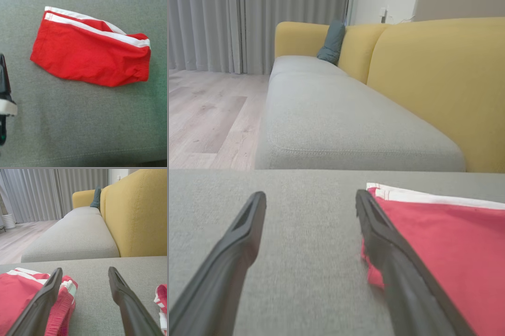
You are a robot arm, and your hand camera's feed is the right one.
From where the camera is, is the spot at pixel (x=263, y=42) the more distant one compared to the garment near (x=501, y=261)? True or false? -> True.
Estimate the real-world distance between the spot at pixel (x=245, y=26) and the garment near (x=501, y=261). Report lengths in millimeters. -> 3739 mm.
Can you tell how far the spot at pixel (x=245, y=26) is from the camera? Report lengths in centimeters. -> 302.7 cm.
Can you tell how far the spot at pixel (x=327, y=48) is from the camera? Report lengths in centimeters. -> 223.6 cm.
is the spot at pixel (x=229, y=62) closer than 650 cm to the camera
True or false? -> True.
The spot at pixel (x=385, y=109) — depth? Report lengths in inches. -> 32.1 in.
